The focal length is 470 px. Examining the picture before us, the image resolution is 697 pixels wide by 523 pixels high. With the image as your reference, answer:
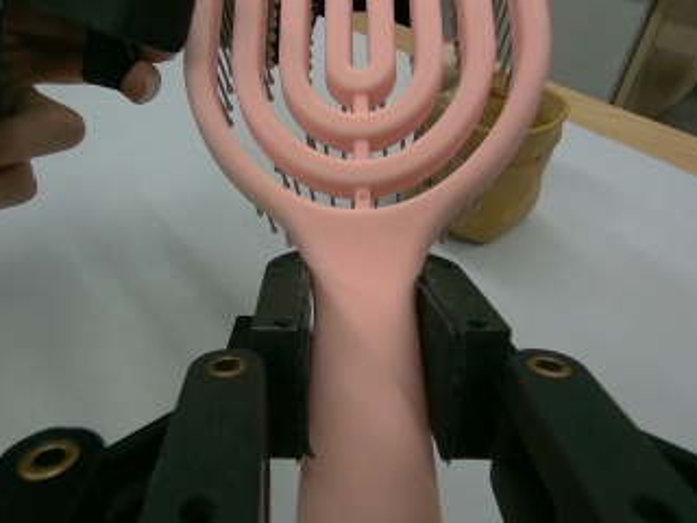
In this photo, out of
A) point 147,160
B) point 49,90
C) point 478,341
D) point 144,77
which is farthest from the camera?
point 49,90

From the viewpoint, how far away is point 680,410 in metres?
0.220

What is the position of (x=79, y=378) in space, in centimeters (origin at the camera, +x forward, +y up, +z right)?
(22.3, -5.7, -13.2)

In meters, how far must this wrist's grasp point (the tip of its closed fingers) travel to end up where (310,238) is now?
0.032

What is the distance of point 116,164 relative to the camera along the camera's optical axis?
354mm

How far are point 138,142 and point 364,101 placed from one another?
1.120 ft

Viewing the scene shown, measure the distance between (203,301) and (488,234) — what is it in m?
0.170

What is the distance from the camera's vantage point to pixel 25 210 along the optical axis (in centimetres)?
31.2

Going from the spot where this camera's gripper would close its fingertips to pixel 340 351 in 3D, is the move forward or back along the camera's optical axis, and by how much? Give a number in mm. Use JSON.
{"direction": "back", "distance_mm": 36}

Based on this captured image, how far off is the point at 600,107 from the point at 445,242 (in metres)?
0.267

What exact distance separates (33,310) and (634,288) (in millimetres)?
335

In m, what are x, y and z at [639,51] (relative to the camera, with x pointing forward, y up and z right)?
(1.272, 0.545, 0.750)

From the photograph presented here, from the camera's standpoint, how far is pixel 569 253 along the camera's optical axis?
291 mm

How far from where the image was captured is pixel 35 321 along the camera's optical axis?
246mm

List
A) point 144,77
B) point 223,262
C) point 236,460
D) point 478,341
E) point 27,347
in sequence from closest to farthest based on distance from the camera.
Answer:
point 236,460
point 478,341
point 144,77
point 27,347
point 223,262

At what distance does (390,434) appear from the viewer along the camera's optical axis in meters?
0.073

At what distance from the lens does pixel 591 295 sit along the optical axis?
26.8 cm

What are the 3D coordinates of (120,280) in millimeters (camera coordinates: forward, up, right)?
(269, -11, -134)

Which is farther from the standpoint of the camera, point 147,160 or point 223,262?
point 147,160

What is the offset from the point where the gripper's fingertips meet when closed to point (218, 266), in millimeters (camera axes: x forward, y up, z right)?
(166, 5, -79)

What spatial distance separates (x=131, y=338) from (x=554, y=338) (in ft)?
0.714

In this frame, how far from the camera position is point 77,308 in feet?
0.831

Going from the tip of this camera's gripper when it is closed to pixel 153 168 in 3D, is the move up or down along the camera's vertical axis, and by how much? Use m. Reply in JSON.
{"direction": "up", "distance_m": 0.079}

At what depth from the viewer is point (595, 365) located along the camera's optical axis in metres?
0.236

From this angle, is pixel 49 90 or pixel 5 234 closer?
pixel 5 234

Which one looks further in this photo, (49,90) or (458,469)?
(49,90)

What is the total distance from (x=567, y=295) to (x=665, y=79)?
61.85 inches
